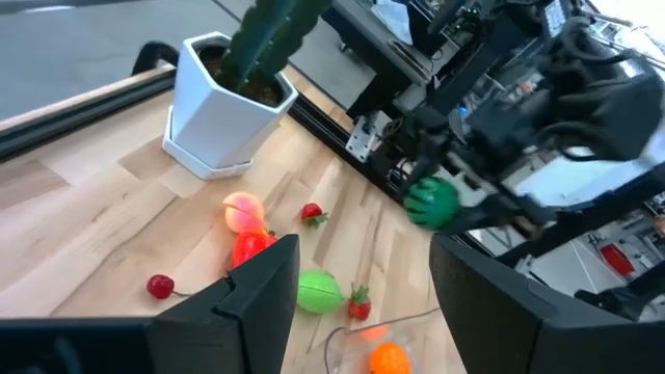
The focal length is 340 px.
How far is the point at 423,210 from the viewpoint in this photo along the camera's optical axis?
357mm

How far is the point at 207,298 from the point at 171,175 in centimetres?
40.1

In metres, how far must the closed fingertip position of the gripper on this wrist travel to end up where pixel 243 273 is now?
0.045

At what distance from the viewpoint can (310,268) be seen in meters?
0.466

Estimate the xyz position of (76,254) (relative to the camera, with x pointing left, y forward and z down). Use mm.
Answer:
(237, 305, 58)

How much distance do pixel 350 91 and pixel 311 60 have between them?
44.5 centimetres

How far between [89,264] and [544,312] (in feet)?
1.195

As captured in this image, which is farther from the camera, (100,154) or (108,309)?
(100,154)

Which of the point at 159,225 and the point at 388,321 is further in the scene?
the point at 388,321

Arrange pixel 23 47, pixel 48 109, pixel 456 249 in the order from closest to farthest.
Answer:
pixel 456 249
pixel 48 109
pixel 23 47

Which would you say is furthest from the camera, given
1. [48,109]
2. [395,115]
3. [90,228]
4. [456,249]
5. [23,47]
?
[23,47]

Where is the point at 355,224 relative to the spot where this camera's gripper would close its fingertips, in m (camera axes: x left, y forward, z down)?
(-0.026, 0.481, 0.041)

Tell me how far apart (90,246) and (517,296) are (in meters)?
0.368

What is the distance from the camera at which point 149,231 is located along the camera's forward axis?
1.179 feet

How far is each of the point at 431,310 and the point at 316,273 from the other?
26.7 centimetres

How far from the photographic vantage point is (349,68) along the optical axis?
3447 millimetres

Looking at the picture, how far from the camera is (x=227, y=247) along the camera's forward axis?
40.6 centimetres

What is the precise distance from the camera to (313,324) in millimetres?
413

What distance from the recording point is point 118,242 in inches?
13.14

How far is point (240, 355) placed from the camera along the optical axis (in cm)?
6.0

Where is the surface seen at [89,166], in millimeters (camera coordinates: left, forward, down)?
(266, 362, -26)

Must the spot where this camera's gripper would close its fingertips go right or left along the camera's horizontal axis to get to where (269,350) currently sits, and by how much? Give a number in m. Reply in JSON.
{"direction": "left", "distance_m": 0.025}

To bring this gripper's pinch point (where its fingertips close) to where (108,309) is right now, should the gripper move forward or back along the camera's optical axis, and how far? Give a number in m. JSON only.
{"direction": "forward", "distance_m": 0.185}

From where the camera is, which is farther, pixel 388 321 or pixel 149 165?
pixel 388 321

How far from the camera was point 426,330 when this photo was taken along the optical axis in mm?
532

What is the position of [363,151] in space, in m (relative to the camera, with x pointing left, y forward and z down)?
(-0.060, 0.729, -0.085)

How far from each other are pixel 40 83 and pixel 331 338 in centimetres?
166.2
